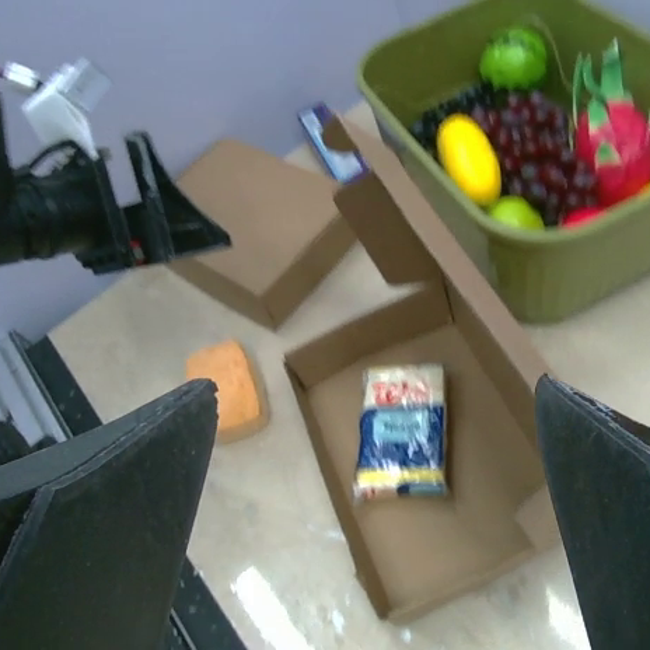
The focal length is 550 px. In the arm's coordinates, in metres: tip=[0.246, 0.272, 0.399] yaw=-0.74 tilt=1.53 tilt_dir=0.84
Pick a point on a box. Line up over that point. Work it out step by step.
Box: at (423, 551)
Spot straight below the gripper: (463, 620)
Offset right in the picture ≈ -0.029 m
Offset up in the picture ≈ 0.054 m
Picture right, in the arm's axes = (cos(yaw), sin(yaw)) = (cos(-0.74), sin(-0.74)) = (0.738, -0.674)
Picture up, in the arm's axes = (-sin(yaw), cos(yaw)) = (0.674, 0.738)
Move = offset right × picture right + offset up × picture up = -0.029 × (0.738, -0.674) + 0.054 × (0.674, 0.738) = (0.015, 0.059) m
Target = tip + move = (0.246, 0.272) + (0.015, 0.059) = (0.261, 0.331) m
Length of the move = √(0.015² + 0.059²) = 0.061 m
Lined up before the move (within 0.02 m)? 0.061 ≥ 0.02, so no
